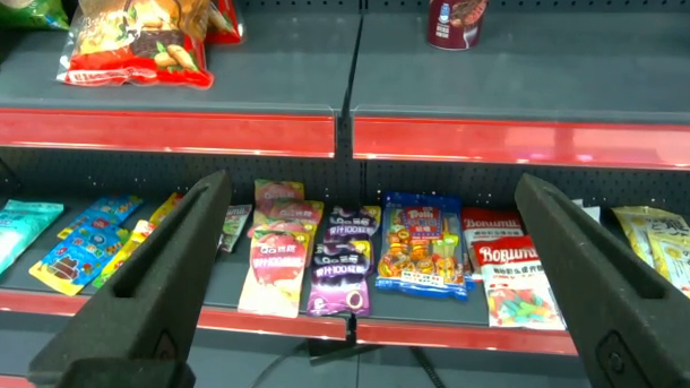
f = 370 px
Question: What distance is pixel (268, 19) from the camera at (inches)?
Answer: about 22.2 inches

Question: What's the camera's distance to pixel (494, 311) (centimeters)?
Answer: about 62.7 centimeters

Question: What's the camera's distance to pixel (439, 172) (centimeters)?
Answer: about 77.6 centimeters

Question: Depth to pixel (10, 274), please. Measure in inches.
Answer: about 29.1 inches

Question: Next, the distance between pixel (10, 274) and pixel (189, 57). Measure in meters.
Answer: about 0.666 meters

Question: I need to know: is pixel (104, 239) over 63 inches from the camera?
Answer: nope

